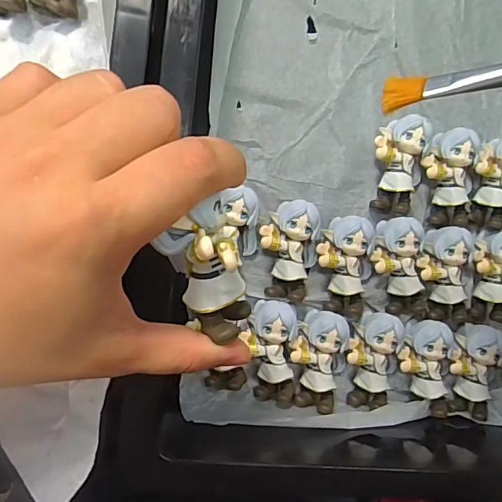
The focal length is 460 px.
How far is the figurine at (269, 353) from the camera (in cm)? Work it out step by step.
Endpoints: (273, 299), (268, 400)
Physical span ≈ 6.5 cm
Apparent span = √((273 − 268)² + (400 − 299)²) = 101 px
Distance = focal length × physical span ÷ apparent span = 460 × 6.5 ÷ 101 = 29.6 cm
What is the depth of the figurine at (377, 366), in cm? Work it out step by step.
Endpoints: (384, 313), (359, 408)
Physical span ≈ 6.5 cm
Apparent span = √((384 − 359)² + (408 − 313)²) = 98 px
Distance = focal length × physical span ÷ apparent span = 460 × 6.5 ÷ 98 = 30.5 cm
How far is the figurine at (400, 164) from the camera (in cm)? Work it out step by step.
Endpoints: (409, 114), (381, 214)
Physical span ≈ 6.8 cm
Apparent span = √((409 − 381)² + (214 − 114)²) = 104 px
Distance = focal length × physical span ÷ apparent span = 460 × 6.8 ÷ 104 = 30.1 cm
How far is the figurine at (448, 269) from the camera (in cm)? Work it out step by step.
Endpoints: (452, 225), (444, 321)
Physical span ≈ 6.5 cm
Apparent span = √((452 − 444)² + (321 − 225)²) = 96 px
Distance = focal length × physical span ÷ apparent span = 460 × 6.5 ÷ 96 = 31.1 cm
